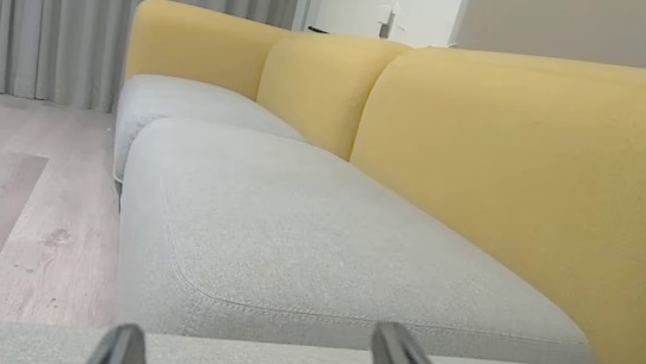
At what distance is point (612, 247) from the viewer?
0.827 m

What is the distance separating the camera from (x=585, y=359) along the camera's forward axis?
2.407 feet

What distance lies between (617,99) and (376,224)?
396 mm

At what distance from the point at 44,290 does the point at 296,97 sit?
131.7cm

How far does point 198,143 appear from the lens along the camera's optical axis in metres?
1.184

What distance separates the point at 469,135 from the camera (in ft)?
4.008

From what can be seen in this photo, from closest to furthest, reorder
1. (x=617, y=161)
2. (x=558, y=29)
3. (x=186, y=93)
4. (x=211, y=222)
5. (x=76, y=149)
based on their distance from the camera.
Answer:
1. (x=211, y=222)
2. (x=617, y=161)
3. (x=558, y=29)
4. (x=186, y=93)
5. (x=76, y=149)

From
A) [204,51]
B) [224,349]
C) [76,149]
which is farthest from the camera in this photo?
[204,51]

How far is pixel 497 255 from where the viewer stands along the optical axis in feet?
3.355

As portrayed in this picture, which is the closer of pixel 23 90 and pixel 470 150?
pixel 470 150

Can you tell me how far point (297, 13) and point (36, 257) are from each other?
2.724m

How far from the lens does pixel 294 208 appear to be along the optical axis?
833 mm

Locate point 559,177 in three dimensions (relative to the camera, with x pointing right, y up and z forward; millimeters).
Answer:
(361, 3, 954)

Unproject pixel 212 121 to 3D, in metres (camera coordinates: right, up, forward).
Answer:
(-0.295, 0.160, 1.591)

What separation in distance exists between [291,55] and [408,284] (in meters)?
1.850

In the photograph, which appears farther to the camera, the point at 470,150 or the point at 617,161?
the point at 470,150

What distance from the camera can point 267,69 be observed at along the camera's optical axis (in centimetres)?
273.3

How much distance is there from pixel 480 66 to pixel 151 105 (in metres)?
0.959

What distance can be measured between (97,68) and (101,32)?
19.8 cm

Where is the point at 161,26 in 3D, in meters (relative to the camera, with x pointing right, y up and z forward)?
(-0.722, 0.683, 2.692)

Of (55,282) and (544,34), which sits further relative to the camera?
(544,34)

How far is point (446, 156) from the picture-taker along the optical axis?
127.1 cm

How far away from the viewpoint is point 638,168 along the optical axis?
83.2 cm
